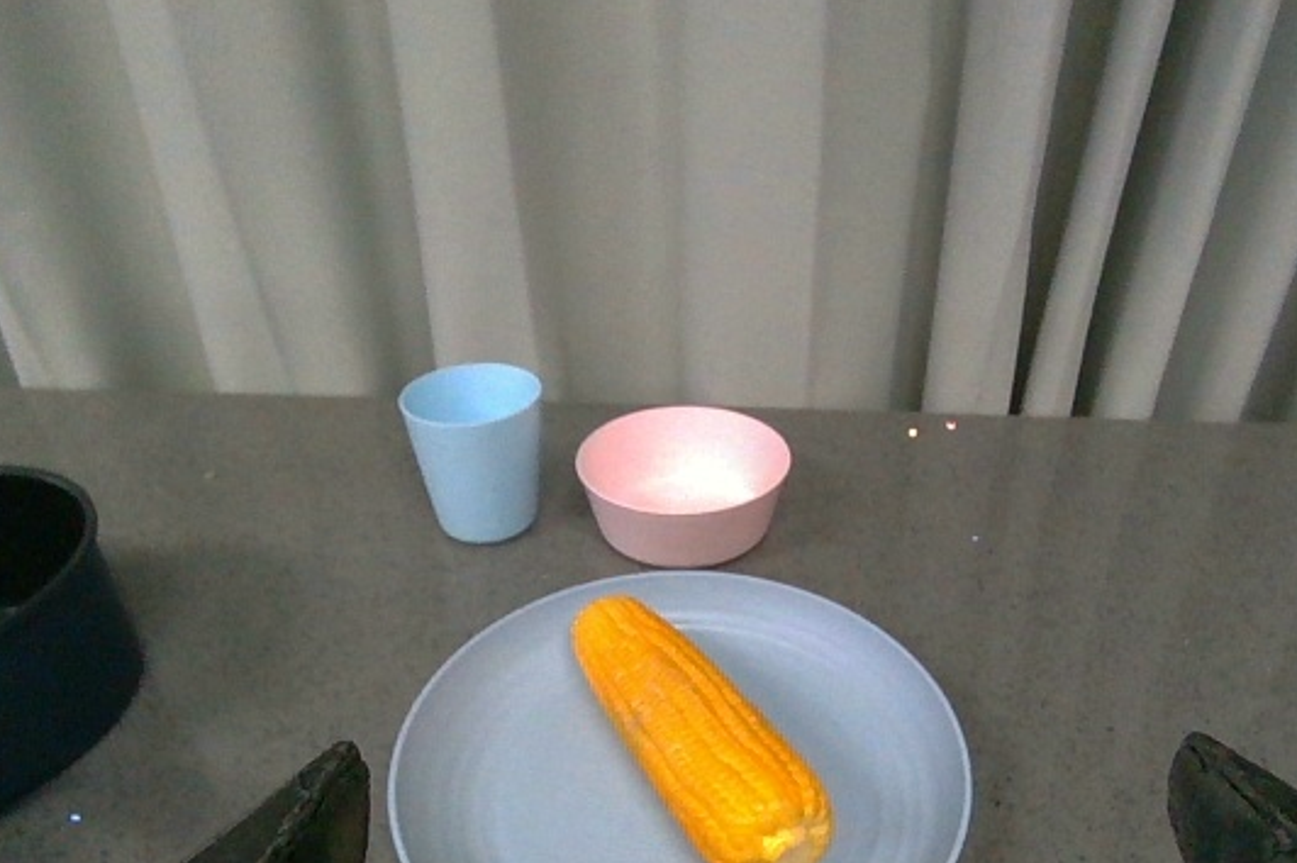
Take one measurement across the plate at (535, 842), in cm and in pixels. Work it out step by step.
Physical size ~ 22.0 cm
Edge pixels: (388, 793), (969, 793)
Size in the image = 969 - 388 = 581 px
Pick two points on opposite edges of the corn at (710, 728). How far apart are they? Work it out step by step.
Physical size ~ 4.7 cm
Edge pixels: (651, 780), (745, 698)
Size in the image = sqrt((745 - 651)**2 + (780 - 698)**2) = 125 px
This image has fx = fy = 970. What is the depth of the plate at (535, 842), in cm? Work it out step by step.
Distance from the camera = focal length * physical size / size in the image = 970 * 22.0 / 581 = 36.7 cm
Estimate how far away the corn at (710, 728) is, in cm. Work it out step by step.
Distance from the camera = focal length * physical size / size in the image = 970 * 4.7 / 125 = 36.5 cm
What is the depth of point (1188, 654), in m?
0.477
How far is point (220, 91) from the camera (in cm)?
60.3
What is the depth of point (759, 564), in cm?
54.3
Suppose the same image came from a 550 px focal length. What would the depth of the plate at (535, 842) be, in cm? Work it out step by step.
Distance from the camera = focal length * physical size / size in the image = 550 * 22.0 / 581 = 20.8 cm
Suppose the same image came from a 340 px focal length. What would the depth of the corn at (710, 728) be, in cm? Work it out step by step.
Distance from the camera = focal length * physical size / size in the image = 340 * 4.7 / 125 = 12.8 cm
